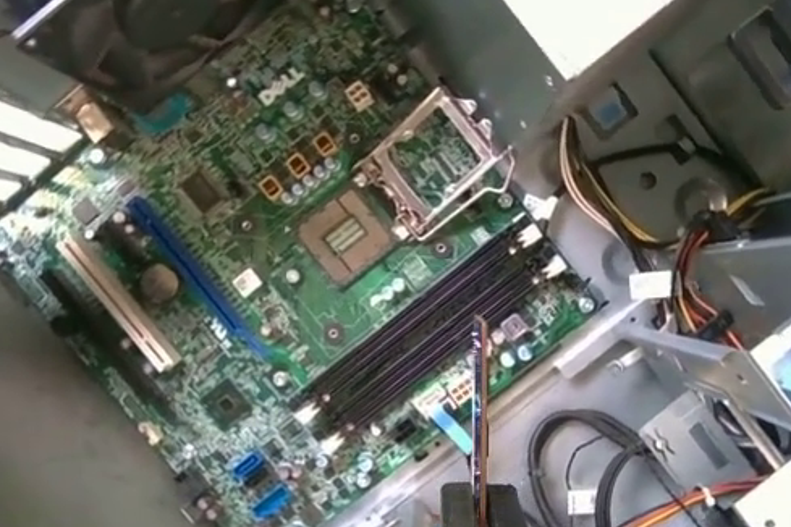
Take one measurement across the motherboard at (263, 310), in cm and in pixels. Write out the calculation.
Real span ≈ 24.6 cm
Edge pixels: (126, 413), (490, 140)
Span in pixels = sqrt((490 - 126)^2 + (413 - 140)^2) = 455 px
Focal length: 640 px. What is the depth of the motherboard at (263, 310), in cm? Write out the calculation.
Depth = focal length * real span / span in pixels = 640 * 24.6 / 455 = 34.6 cm
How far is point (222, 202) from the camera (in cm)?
34.4
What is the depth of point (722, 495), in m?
0.31
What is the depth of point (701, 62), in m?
0.32
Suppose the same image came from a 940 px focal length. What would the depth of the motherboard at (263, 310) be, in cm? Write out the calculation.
Depth = focal length * real span / span in pixels = 940 * 24.6 / 455 = 50.8 cm
